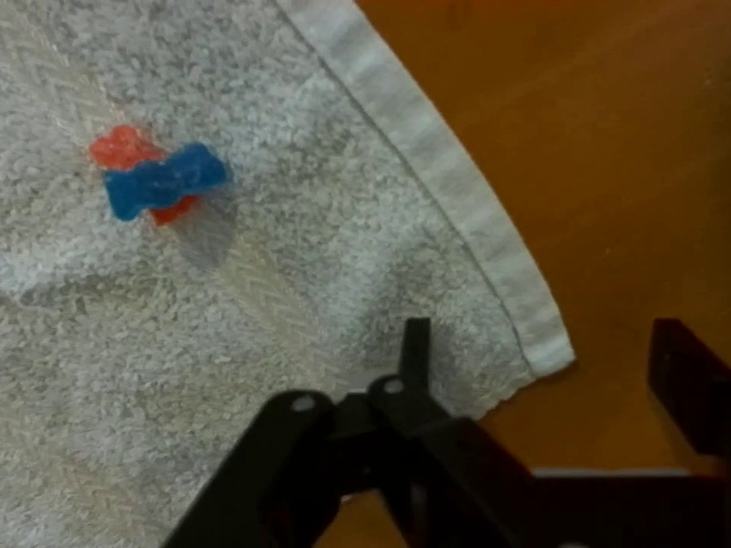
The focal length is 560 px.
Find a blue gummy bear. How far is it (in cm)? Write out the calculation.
Position in the image: (165, 181)
Opposite edges: (160, 162), (173, 204)
Apparent size = √((173 - 160)² + (204 - 162)²) = 44 px
Actual size ≈ 1.1 cm
Depth = focal length × actual size / apparent size = 560 × 1.1 / 44 = 14.0 cm
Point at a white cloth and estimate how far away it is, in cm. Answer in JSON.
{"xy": [294, 153], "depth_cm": 14.9}
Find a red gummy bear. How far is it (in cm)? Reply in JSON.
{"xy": [122, 147], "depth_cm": 14.5}
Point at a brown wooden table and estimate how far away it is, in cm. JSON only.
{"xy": [621, 191], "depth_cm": 15.9}
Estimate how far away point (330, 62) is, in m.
0.14
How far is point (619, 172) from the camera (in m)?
0.16
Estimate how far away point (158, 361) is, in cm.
17.0
